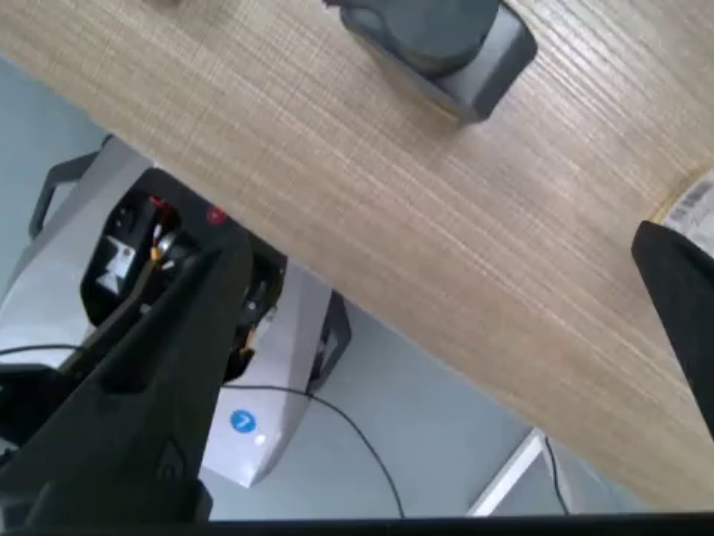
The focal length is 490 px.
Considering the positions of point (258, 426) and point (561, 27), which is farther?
point (258, 426)

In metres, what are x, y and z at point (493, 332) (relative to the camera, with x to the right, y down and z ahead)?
(0.081, 0.038, 0.282)

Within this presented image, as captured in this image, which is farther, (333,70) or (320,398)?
(320,398)

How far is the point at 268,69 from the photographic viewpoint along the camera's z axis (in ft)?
0.860

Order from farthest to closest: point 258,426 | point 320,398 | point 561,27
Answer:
point 320,398 → point 258,426 → point 561,27

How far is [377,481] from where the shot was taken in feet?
4.023

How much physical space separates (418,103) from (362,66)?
0.035 meters

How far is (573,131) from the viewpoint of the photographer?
24.8 cm

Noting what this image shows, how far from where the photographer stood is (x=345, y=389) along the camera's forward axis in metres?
1.174

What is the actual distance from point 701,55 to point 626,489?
0.850ft

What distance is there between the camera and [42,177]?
108.0 centimetres

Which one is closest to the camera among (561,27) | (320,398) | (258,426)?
(561,27)

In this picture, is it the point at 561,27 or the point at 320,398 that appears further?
the point at 320,398

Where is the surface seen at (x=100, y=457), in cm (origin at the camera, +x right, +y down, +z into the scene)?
(-3.3, 2.5, 6.7)

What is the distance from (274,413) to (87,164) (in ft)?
2.111

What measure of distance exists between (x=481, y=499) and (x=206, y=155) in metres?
1.158

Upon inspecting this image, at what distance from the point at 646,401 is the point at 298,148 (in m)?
0.253

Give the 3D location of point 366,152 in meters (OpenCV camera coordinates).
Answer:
(0.006, -0.062, 0.266)

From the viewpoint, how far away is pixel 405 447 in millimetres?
1190

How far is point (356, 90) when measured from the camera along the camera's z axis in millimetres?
258

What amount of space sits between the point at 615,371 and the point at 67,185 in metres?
1.137

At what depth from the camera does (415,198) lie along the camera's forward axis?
26.8cm

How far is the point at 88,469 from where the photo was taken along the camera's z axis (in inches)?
2.57
